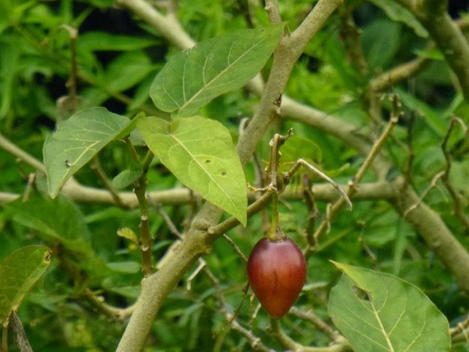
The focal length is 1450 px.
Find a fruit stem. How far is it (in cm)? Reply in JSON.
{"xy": [275, 221], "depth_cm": 110.4}
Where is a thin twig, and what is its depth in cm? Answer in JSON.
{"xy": [359, 172], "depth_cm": 139.7}
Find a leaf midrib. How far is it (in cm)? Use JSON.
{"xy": [217, 76], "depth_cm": 112.4}
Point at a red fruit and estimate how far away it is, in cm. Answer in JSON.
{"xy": [276, 274], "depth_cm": 107.9}
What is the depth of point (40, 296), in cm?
159.7
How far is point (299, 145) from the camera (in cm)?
142.0
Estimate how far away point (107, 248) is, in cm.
180.4
